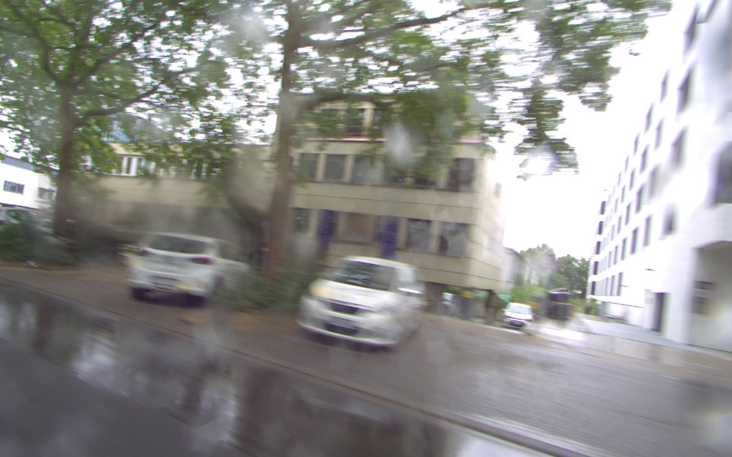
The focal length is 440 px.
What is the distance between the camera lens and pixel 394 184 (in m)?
25.6

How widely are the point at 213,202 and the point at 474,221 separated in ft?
52.3

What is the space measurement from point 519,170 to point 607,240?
2092 inches

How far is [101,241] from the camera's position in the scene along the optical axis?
1482 centimetres

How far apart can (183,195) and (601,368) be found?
25.9 metres

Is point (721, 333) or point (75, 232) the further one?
point (721, 333)

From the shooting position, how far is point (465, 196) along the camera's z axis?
1998 cm

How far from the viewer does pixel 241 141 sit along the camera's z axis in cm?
1713

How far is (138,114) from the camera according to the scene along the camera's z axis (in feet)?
60.9

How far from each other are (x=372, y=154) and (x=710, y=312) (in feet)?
46.4

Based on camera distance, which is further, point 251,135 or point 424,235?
point 424,235

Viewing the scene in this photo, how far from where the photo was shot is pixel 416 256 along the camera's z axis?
20513 millimetres

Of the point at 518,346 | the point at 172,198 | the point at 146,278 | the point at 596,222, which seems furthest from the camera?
the point at 596,222

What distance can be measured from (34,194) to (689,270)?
3345 inches

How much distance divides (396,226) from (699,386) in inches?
417

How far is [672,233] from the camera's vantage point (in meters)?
21.9

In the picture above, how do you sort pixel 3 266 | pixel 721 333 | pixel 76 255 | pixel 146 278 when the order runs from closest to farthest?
pixel 146 278
pixel 3 266
pixel 76 255
pixel 721 333

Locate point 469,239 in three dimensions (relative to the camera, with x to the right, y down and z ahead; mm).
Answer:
(4551, 495, 19667)

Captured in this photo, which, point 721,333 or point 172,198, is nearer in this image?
point 721,333

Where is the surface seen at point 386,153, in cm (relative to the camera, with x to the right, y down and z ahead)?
(56, -200, 1241)

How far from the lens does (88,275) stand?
11709mm

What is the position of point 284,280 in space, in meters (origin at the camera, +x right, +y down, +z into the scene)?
(-1.70, 1.04, 9.17)

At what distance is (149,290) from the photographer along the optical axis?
29.1 feet
